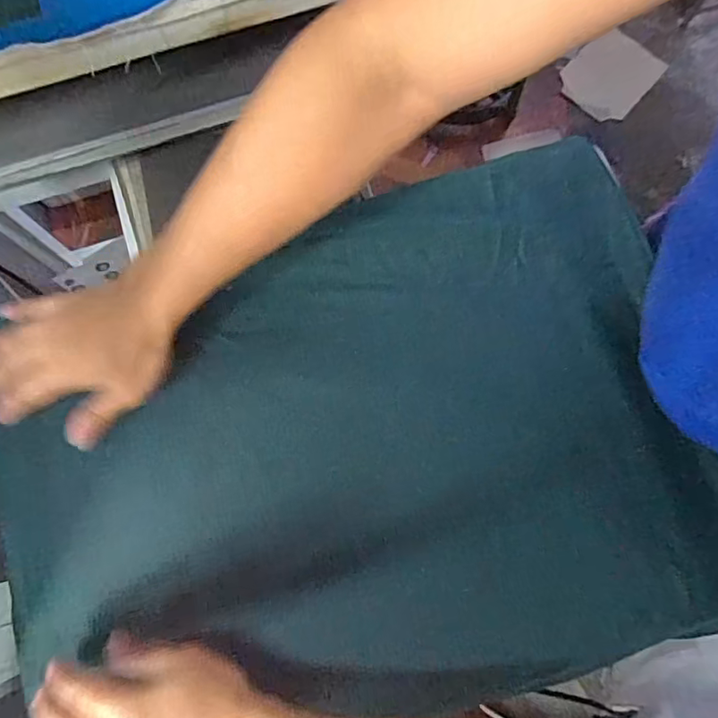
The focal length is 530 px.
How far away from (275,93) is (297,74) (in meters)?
0.016

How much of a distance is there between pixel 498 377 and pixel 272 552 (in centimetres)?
22.9

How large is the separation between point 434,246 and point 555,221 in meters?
0.105

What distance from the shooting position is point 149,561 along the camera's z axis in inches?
15.75

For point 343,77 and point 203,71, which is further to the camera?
point 203,71

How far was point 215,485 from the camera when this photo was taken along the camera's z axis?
0.417 meters

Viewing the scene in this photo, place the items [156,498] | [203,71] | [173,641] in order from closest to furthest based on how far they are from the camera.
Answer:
[173,641] → [156,498] → [203,71]

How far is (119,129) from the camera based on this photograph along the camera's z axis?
506 millimetres

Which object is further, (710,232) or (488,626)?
(488,626)

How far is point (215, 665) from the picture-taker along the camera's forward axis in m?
0.348

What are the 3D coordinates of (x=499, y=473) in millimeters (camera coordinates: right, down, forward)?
(113, 95, 436)

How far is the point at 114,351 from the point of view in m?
0.379

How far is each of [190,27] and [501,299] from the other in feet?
1.061

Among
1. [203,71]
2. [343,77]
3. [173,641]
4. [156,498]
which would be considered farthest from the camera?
[203,71]

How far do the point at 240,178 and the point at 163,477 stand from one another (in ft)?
0.793

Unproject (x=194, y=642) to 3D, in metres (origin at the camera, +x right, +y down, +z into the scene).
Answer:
(-0.118, 0.204, 0.366)

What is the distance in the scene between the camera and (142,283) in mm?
367

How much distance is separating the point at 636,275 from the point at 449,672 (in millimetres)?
348

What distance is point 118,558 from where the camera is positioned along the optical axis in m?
0.404

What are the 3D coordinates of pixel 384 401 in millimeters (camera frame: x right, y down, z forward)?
(19, 36, 439)

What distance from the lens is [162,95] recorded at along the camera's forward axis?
508mm

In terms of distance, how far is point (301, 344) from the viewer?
1.444 ft

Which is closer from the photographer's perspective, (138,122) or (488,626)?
(488,626)
